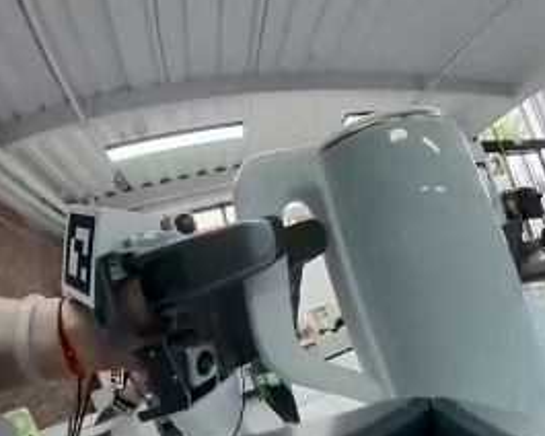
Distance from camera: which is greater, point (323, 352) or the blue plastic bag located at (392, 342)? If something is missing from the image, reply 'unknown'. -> unknown
Find a kettle. Give the pixel, then the depth in metres. If something is missing from the image, reply 'unknown'. -> (414, 264), 0.17 metres
